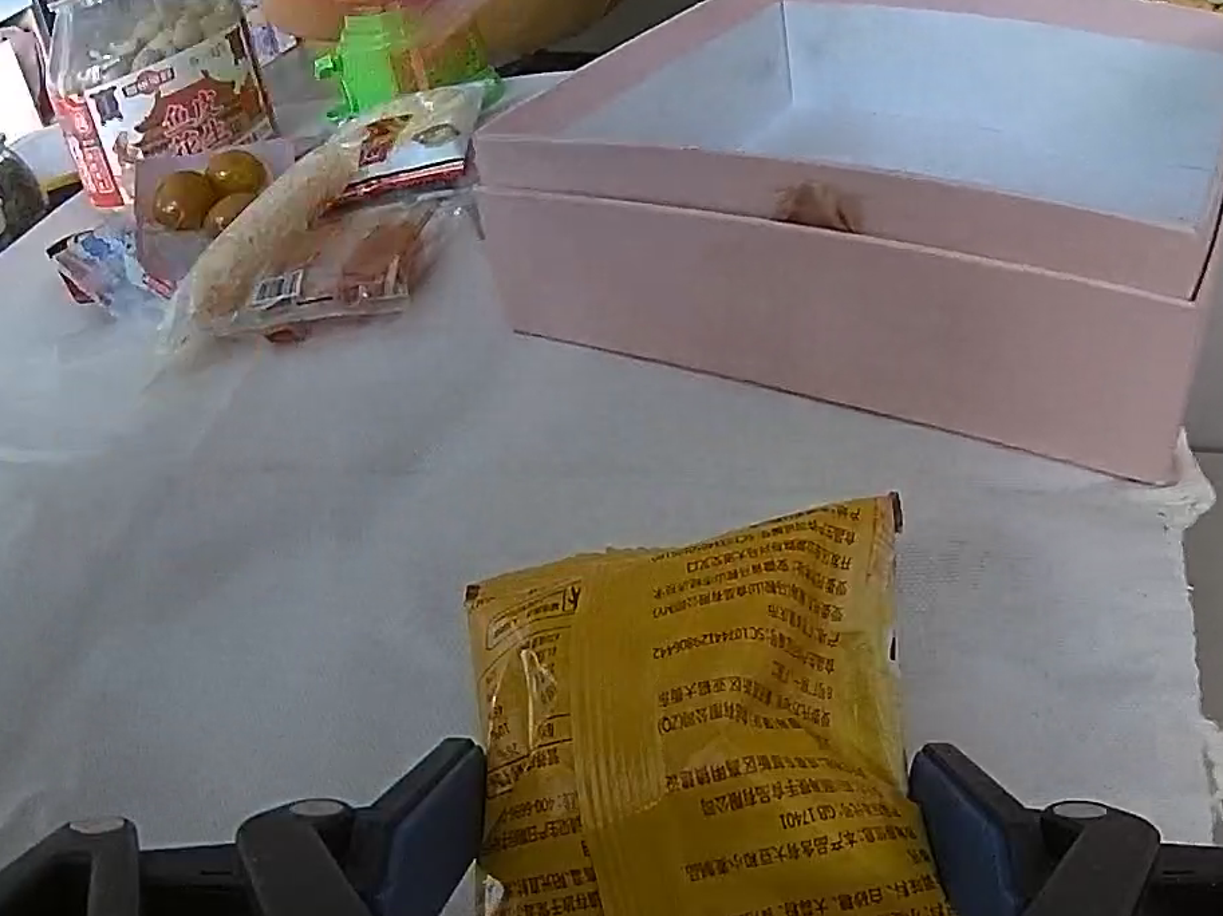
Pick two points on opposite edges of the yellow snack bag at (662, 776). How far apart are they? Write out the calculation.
True span ≈ 5.2 cm
Endpoints: (490, 784), (901, 767)
Span in pixels = √((901 − 490)² + (784 − 767)²) = 411 px
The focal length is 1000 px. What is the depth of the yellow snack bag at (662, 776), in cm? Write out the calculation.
Depth = focal length × true span / span in pixels = 1000 × 5.2 / 411 = 12.7 cm
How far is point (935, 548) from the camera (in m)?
0.216
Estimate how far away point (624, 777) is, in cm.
12.0
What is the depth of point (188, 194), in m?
0.356
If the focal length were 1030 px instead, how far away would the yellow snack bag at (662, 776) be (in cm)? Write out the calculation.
Depth = focal length × true span / span in pixels = 1030 × 5.2 / 411 = 13.0 cm
